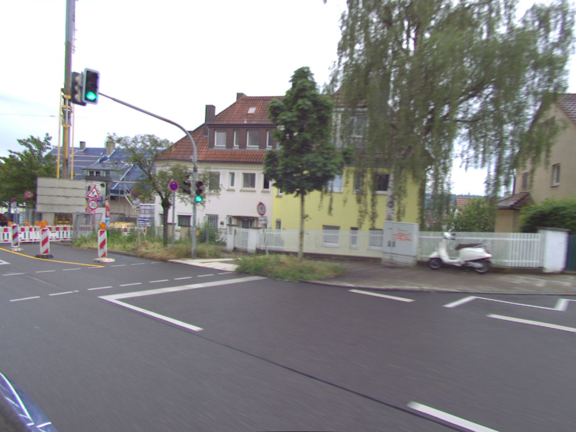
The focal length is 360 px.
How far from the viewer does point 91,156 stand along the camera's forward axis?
45.6m

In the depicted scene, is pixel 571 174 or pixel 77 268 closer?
pixel 77 268

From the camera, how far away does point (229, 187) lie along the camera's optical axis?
84.1ft

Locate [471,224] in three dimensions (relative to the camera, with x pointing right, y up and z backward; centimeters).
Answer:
(1305, -57, -2511)

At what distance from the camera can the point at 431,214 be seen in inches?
499

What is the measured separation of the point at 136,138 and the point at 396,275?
11.5 m

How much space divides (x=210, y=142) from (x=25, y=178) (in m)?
15.8

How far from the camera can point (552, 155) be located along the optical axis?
12569mm

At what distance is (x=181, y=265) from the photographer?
13087mm

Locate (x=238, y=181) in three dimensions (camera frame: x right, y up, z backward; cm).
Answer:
(-346, 232, -2526)

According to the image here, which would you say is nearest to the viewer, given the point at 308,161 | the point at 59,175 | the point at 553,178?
the point at 308,161

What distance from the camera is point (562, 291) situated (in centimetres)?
822

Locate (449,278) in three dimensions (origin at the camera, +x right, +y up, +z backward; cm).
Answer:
(437, -165, -961)

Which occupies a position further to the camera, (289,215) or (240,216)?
(240,216)

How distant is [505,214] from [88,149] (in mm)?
47027

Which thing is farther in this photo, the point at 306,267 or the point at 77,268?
the point at 77,268

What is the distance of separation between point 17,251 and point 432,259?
19216 millimetres

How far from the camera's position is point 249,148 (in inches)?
1018

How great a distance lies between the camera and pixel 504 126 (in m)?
10.4

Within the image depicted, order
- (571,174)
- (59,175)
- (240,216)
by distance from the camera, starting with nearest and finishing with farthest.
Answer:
1. (571,174)
2. (240,216)
3. (59,175)

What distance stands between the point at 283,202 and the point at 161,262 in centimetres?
1176

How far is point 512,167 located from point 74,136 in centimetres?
2942

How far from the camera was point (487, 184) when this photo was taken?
42.0 feet
